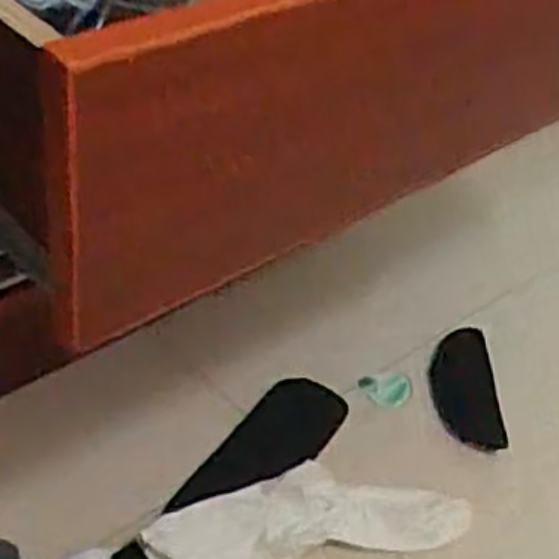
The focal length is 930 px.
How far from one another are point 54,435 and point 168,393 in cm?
12.7

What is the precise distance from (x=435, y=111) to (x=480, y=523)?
0.383 meters

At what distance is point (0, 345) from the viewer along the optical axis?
32.57 inches

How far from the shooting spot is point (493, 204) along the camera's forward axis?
1.238 meters

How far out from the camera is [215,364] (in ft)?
3.058

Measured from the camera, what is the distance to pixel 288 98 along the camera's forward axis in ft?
1.644

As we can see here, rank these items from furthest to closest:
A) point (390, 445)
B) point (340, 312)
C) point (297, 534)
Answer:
point (340, 312) > point (390, 445) > point (297, 534)

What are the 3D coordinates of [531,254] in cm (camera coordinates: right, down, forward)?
(29.9, -2.8, 113.5)

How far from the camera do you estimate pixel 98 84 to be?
408 millimetres

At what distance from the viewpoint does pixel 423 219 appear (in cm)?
119.4

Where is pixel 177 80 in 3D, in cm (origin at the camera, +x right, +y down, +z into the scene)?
(-4.7, -8.9, 43.1)

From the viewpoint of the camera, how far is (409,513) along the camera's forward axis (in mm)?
814

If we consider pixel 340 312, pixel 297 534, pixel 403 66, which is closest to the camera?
pixel 403 66

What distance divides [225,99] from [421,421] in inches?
20.59

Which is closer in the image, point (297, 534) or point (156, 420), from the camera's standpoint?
point (297, 534)

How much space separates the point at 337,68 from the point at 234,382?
47.3cm

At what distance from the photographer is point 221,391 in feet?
3.052

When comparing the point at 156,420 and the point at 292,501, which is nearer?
the point at 292,501

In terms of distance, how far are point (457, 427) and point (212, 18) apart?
1.914ft

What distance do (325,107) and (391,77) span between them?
5.1 centimetres

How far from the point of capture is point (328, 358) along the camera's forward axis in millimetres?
949

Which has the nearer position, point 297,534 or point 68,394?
point 297,534

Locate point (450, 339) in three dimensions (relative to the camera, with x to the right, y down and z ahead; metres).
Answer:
(0.181, 0.066, 1.003)
